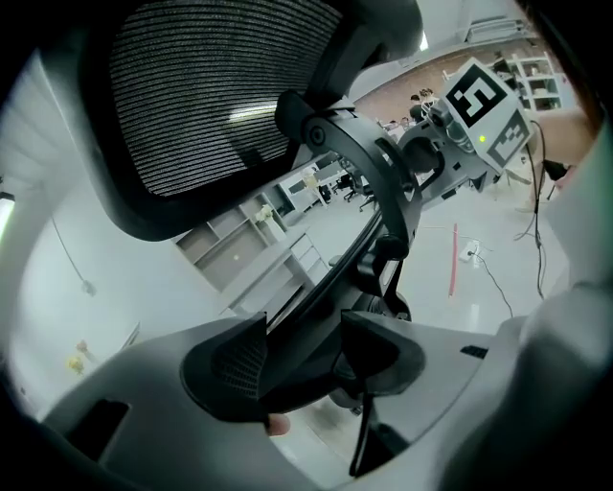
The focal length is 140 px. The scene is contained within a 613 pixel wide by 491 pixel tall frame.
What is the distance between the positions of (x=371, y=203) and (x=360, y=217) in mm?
446

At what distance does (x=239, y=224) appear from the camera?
122.2 centimetres

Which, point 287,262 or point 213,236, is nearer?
point 213,236

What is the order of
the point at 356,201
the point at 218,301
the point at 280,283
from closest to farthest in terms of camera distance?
1. the point at 218,301
2. the point at 280,283
3. the point at 356,201

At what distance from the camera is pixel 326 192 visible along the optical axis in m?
4.051

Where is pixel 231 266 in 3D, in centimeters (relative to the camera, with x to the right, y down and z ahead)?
(-69.3, 20.3, 124.0)

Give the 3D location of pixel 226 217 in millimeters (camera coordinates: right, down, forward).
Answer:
(-706, -238, 1172)

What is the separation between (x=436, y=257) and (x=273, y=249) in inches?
59.05

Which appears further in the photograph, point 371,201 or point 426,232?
point 371,201

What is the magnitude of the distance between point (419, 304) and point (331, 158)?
3.007 metres

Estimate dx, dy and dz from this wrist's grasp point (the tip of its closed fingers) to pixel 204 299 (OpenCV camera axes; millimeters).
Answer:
(-864, 413, 915)

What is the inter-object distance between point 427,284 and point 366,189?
171.0cm

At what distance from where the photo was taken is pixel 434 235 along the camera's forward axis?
1.254 meters

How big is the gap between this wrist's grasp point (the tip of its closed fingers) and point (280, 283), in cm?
140.4

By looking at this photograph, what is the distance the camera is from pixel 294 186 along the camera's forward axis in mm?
4237

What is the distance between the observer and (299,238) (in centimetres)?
119.9

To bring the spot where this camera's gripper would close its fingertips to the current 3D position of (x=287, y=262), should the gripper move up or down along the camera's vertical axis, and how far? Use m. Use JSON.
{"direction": "down", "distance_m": 0.126}

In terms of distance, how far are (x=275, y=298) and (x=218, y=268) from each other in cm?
60.4

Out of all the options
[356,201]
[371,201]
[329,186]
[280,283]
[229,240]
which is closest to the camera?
[229,240]

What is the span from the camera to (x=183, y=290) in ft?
3.039

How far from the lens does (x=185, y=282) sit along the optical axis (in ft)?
3.059

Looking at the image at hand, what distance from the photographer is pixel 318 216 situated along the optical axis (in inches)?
145.73

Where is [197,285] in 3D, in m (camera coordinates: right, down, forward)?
(-0.879, 0.333, 0.988)

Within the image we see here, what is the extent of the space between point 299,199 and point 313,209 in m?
0.653

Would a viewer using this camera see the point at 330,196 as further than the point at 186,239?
Yes

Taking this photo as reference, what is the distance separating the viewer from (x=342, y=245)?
2019 mm

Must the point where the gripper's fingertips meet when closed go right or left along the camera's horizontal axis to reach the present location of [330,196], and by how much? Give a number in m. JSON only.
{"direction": "right", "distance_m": 0.715}
